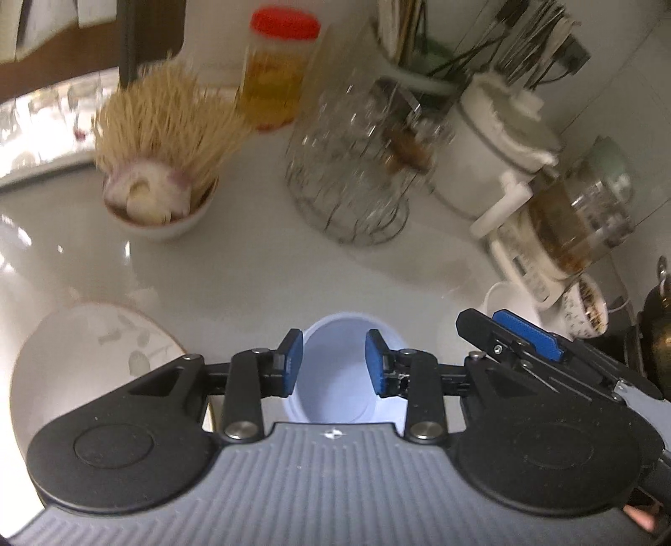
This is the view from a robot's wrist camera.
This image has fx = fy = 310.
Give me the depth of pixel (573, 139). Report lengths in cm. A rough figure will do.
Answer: 75
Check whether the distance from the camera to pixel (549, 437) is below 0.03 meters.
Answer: no
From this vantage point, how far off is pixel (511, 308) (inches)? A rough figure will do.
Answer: 15
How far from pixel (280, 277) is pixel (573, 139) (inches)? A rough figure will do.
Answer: 41
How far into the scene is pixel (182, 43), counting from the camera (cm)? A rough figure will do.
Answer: 28
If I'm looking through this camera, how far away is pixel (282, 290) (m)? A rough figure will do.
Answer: 0.31
